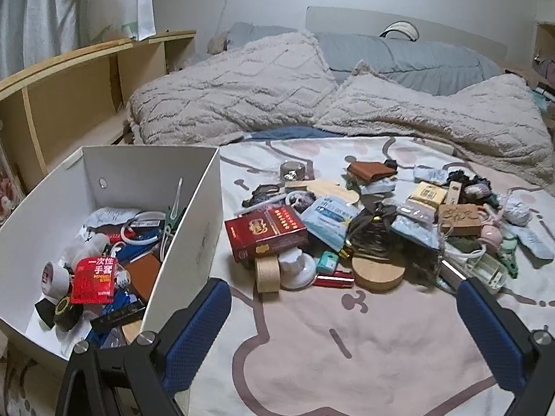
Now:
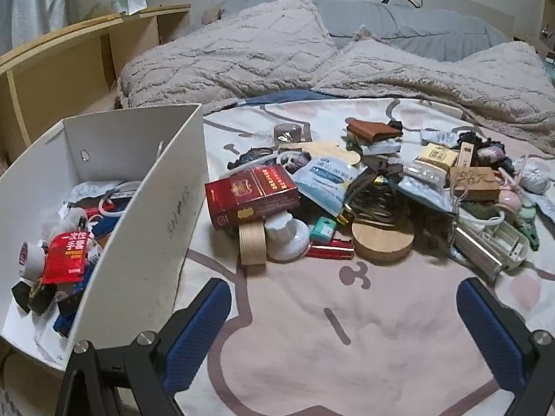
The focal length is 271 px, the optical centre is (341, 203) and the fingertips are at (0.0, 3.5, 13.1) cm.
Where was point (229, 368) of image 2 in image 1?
[251, 378]
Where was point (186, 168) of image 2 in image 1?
[207, 207]
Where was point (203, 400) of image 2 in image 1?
[229, 405]
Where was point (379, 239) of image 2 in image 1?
[376, 271]
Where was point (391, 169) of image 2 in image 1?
[386, 211]
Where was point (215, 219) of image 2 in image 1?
[237, 254]
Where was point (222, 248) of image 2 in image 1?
[240, 276]
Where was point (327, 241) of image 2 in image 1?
[330, 272]
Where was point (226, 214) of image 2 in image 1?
[246, 249]
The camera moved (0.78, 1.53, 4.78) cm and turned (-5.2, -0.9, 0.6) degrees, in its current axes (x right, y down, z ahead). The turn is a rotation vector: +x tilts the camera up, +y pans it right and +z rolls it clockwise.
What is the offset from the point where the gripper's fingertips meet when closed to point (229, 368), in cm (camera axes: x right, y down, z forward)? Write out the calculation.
Match in image 1: (251, 378)
Lens distortion: too large to triangulate
Depth ≈ 16.2 cm
Right of the camera ≈ -8.4 cm
Down from the camera ≈ 12.3 cm
From the fingertips = (right, down, depth) - fingertips = (-8.4, 12.3, 16.2) - (0.0, 3.5, 13.1) = (-8.4, 8.8, 3.1) cm
Between the fingers? no
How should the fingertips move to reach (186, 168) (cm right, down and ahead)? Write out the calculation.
Match in image 1: (207, 207)
Lens distortion: too large to triangulate
Depth ≈ 24.4 cm
Right of the camera ≈ -15.9 cm
Down from the camera ≈ -3.6 cm
From the fingertips = (right, down, depth) - fingertips = (-15.9, -3.6, 24.4) - (0.0, 3.5, 13.1) = (-15.9, -7.1, 11.3) cm
Between the fingers? no
